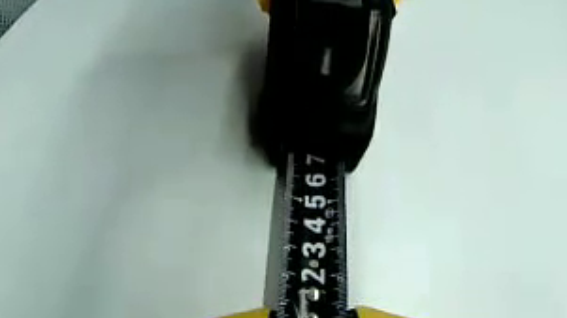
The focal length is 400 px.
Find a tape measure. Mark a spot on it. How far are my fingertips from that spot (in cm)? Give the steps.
Where the fingertips would meet: at (325, 296), depth ≈ 12.5 cm
Tape measure: at (311, 313), depth ≈ 11.8 cm
Ahead = object depth − fingertip depth = 11.8 − 12.5 = -0.7 cm
Right of the fingertips ≈ -0.5 cm
Down from the fingertips ≈ 0.2 cm
Distance = √(ahead² + right² + down²) = √((-0.7)² + (-0.5)² + 0.2²) = 0.9 cm
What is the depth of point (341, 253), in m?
0.134
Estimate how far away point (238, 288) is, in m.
0.136
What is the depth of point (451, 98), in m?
0.221
